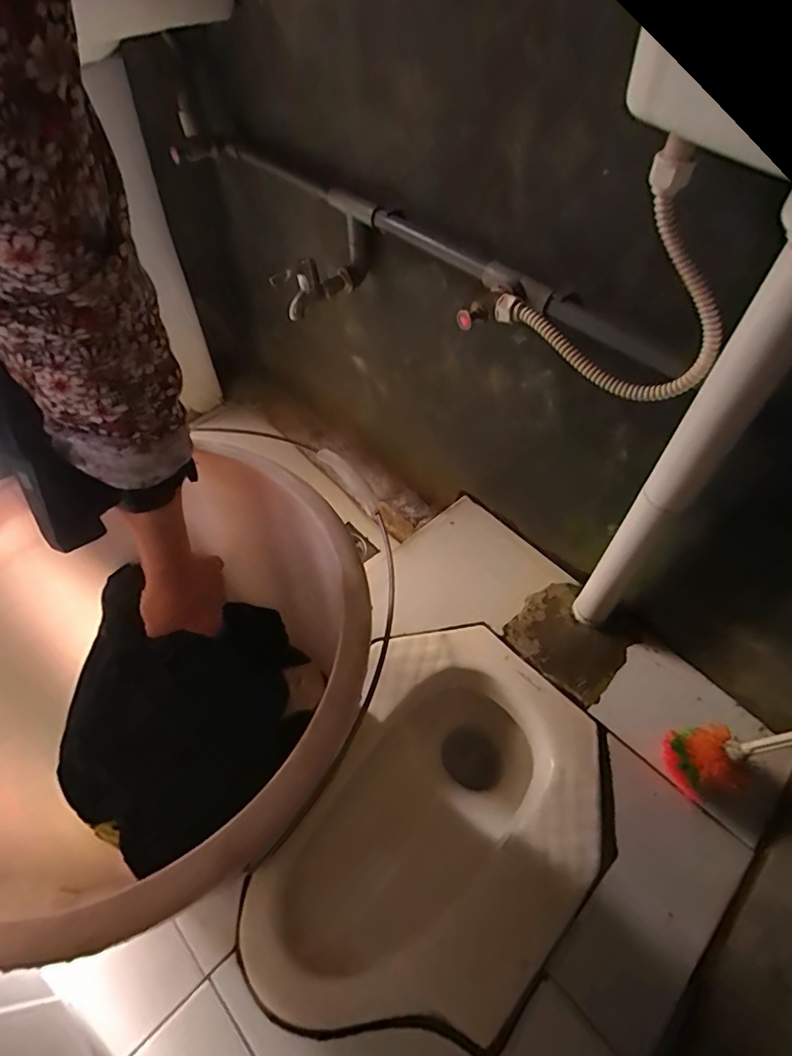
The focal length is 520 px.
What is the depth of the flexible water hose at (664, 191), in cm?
45.6
